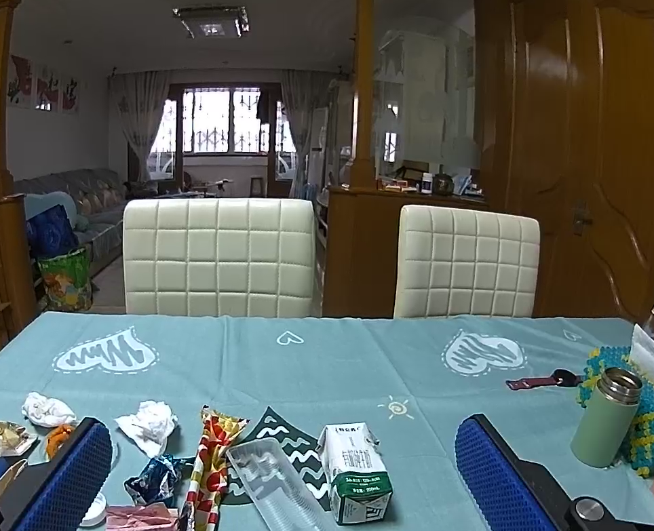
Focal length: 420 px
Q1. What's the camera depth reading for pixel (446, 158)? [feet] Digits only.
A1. 8.6

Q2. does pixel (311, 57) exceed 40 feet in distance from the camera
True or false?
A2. False

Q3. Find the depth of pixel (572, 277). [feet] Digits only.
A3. 5.3

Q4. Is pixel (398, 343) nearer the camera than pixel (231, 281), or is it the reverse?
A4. pixel (398, 343)

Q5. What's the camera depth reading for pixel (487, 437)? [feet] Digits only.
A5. 0.3

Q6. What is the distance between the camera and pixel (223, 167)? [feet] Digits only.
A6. 17.0

